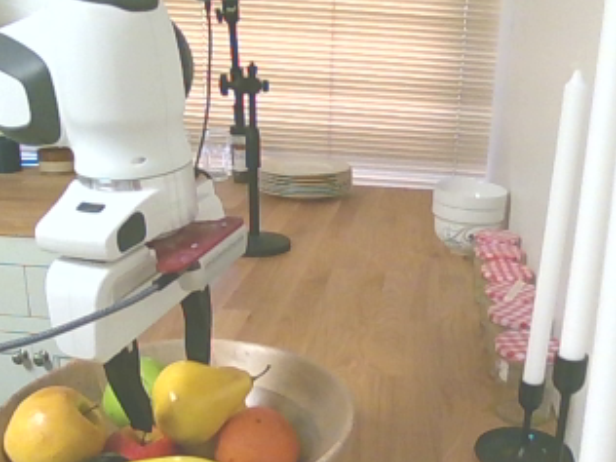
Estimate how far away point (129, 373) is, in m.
0.605
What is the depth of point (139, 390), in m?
0.620
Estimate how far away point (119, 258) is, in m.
0.549
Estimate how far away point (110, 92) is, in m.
0.524
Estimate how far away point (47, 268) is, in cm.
54.6
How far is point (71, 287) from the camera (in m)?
0.537
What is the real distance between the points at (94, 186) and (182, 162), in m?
0.065
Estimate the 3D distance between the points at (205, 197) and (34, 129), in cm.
15.1
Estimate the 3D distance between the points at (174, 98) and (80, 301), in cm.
16.0
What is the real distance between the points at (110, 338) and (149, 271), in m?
0.065
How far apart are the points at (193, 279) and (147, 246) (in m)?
0.078
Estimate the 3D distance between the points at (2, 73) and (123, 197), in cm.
12.3
